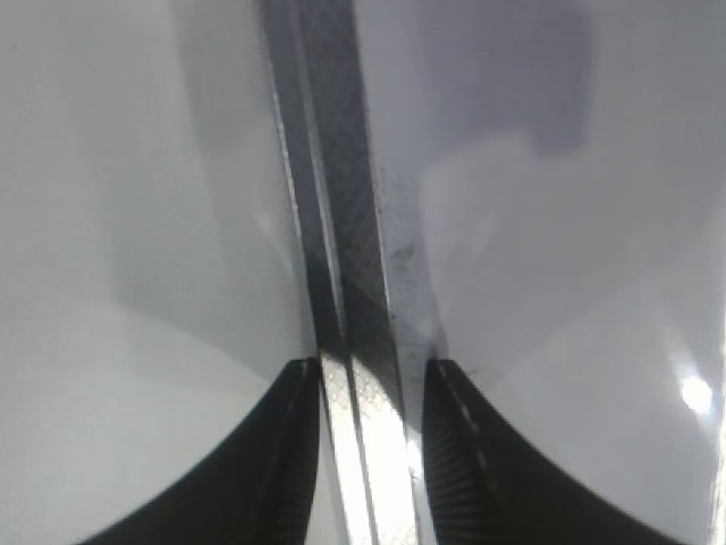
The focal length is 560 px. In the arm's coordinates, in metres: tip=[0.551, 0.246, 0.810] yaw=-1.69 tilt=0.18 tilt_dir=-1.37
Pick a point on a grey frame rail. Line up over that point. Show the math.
Grey frame rail: at (357, 341)
Spot straight below the gripper: (369, 389)
Offset right in the image ≈ -0.002 m
Offset up in the image ≈ 0.011 m
Image right, in the arm's axes = (cos(yaw), sin(yaw)) = (cos(-1.69), sin(-1.69)) = (-0.119, -0.993)
Image up, in the arm's axes = (-sin(yaw), cos(yaw)) = (0.993, -0.119)
Move = offset right × image right + offset up × image up = -0.002 × (-0.119, -0.993) + 0.011 × (0.993, -0.119) = (0.011, 0.001) m
Goal = tip + move = (0.551, 0.246) + (0.011, 0.001) = (0.562, 0.247) m
Distance to move = √(0.011² + 0.001²) = 0.011 m
Lined up before moving (within 0.02 m)? 0.011 < 0.02, so yes
